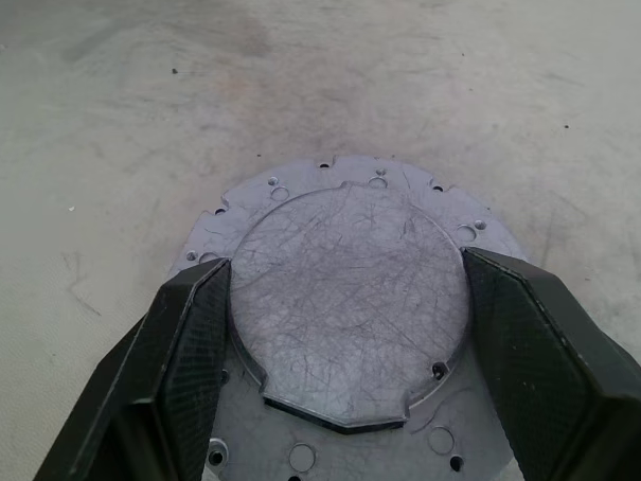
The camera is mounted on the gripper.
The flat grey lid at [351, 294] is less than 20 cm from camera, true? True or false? true
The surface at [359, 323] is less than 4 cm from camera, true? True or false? false
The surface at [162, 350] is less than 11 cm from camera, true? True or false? true
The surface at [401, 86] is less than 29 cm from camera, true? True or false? true
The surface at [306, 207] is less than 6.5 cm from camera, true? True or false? false
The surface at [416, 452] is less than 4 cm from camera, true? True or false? false
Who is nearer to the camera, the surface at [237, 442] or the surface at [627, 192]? the surface at [237, 442]
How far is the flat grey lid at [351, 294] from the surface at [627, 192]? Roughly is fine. 13 cm
